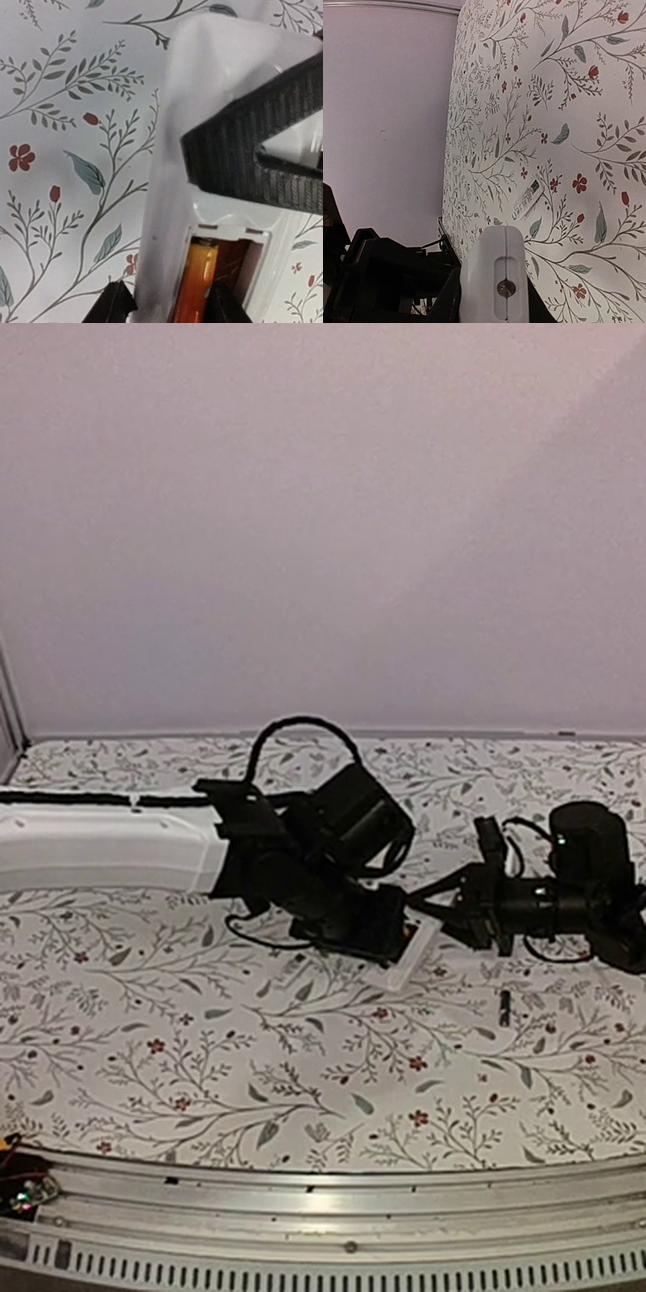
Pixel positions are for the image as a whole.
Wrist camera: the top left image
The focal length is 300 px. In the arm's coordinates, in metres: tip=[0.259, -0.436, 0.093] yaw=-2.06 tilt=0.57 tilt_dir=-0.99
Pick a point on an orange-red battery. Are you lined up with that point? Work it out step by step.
Orange-red battery: pixel (195, 295)
Spot straight below the gripper: (166, 296)
Error right in the picture ≈ 0.005 m
Error up in the picture ≈ 0.005 m
Picture right, in the arm's axes = (cos(yaw), sin(yaw)) = (cos(-2.06), sin(-2.06)) = (-0.470, -0.883)
Picture up, in the arm's axes = (-sin(yaw), cos(yaw)) = (0.883, -0.470)
Move = error right × picture right + error up × picture up = 0.005 × (-0.470, -0.883) + 0.005 × (0.883, -0.470) = (0.002, -0.007) m
Target = tip + move = (0.259, -0.436) + (0.002, -0.007) = (0.261, -0.443) m
Length of the move = √(0.002² + (-0.007)²) = 0.007 m
Lined up (within 0.02 m)? 0.007 < 0.02, so yes
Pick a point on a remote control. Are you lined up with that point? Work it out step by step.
Remote control: pixel (240, 64)
Spot straight below the gripper: (166, 296)
Error right in the picture ≈ 0.009 m
Error up in the picture ≈ 0.070 m
Picture right, in the arm's axes = (cos(yaw), sin(yaw)) = (cos(-2.06), sin(-2.06)) = (-0.470, -0.883)
Picture up, in the arm's axes = (-sin(yaw), cos(yaw)) = (0.883, -0.470)
Move = error right × picture right + error up × picture up = 0.009 × (-0.470, -0.883) + 0.070 × (0.883, -0.470) = (0.058, -0.041) m
Target = tip + move = (0.259, -0.436) + (0.058, -0.041) = (0.317, -0.477) m
Length of the move = √(0.058² + (-0.041)²) = 0.071 m
Lined up (within 0.02 m)? 0.071 ≥ 0.02, so no
